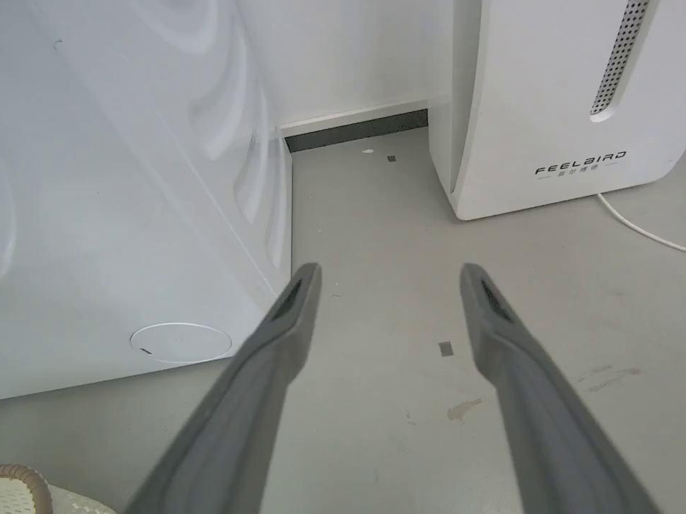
- Tell me how far into the scene the white slanted appliance lettered FEELBIRD at (571,101) sits, measured from the camera. I need it in inches. Leave out the unit.
= 16.3
- How far does the point at (39,101) lie from the point of view of this shot in inches? Leave out the unit.
= 8.6
- Now find how far the white slanted appliance lettered FEELBIRD at (571,101) is from the point at (661,101). I need it in inches. Leave out the unit.
= 5.6
- How far into the scene is the point at (479,458), counting from the camera in inches? Leave out the unit.
= 15.3
- how about the point at (219,48), is it farther than 7.8 inches from the camera
Return a boolean.
= True
